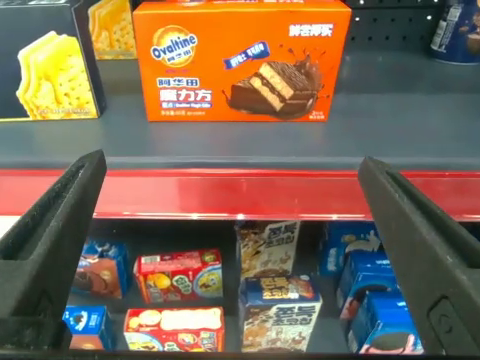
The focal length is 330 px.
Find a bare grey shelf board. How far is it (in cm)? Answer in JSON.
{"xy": [427, 114], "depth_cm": 33.0}
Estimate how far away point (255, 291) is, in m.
0.455
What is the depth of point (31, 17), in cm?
27.3
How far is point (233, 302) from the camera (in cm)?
57.7
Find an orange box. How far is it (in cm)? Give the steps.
Pixel: (240, 58)
Opposite edges: (139, 60), (340, 60)
Apparent span = 340 − 139 = 201 px
Physical span ≈ 17.1 cm
Distance from the camera = focal length × physical span / apparent span = 330 × 17.1 / 201 = 28.1 cm
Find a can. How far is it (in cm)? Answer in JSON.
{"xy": [473, 18], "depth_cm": 40.3}
